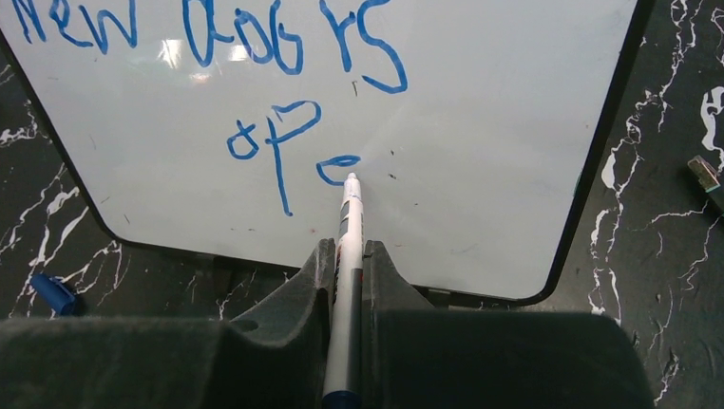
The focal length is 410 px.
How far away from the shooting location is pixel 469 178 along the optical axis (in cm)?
20.1

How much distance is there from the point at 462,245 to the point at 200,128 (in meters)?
0.154

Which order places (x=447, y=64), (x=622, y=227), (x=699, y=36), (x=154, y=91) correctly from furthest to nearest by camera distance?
(x=699, y=36)
(x=622, y=227)
(x=154, y=91)
(x=447, y=64)

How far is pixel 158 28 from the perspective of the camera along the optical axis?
190 millimetres

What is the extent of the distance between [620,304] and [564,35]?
180 mm

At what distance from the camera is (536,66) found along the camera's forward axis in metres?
0.163

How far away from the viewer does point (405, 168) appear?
0.674ft

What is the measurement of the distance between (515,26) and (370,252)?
106 mm

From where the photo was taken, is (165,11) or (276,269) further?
(276,269)

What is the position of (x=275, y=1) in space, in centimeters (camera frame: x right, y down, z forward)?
(-3.6, -8.5, 17.1)

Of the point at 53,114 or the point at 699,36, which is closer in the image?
the point at 53,114

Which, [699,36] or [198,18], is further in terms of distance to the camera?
[699,36]

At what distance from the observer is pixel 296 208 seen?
9.32 inches

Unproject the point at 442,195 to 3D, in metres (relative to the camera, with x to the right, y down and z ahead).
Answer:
(0.041, -0.004, 0.210)

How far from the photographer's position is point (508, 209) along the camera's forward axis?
8.12 inches

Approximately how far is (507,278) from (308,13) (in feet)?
0.567

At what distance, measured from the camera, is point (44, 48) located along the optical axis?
8.33 inches

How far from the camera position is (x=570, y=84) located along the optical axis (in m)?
0.165

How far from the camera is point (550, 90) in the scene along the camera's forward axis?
0.550 ft

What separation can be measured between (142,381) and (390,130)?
174 millimetres

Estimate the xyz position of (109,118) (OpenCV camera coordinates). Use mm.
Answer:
(-139, -48, 229)

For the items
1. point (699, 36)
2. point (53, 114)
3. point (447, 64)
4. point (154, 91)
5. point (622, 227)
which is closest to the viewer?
point (447, 64)

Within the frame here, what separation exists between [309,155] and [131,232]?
157 millimetres
